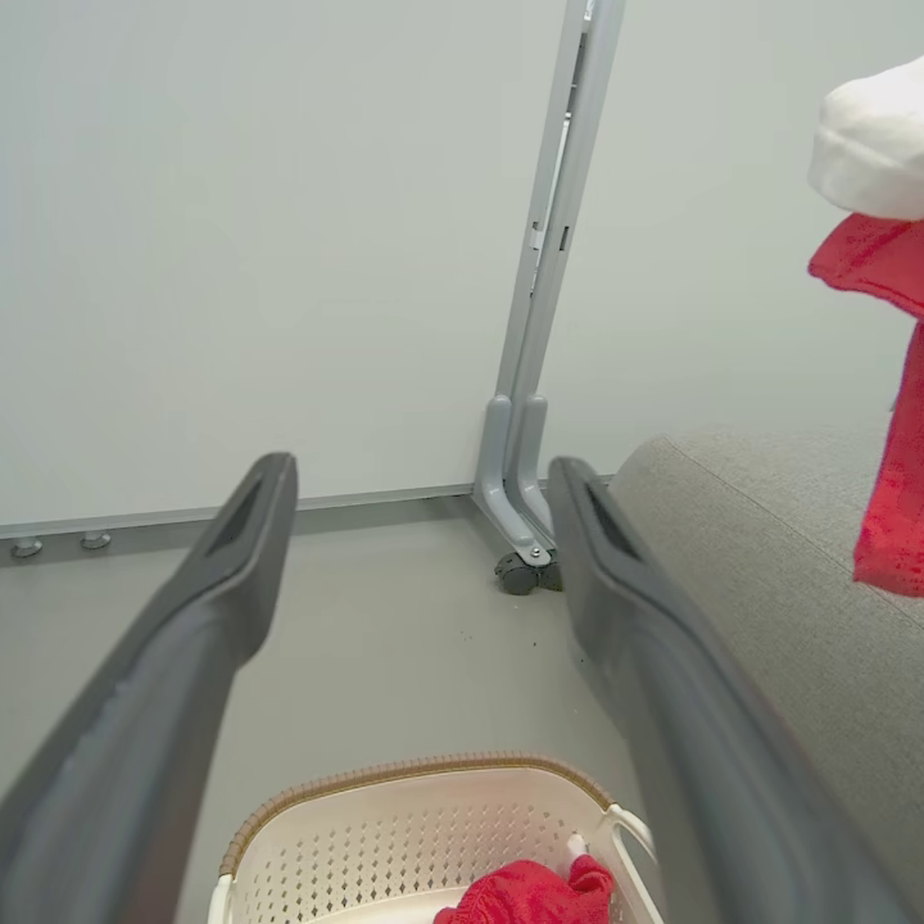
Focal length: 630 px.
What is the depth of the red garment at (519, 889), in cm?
48.2
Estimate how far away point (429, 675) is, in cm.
76.4
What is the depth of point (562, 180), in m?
0.852
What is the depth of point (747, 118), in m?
0.900
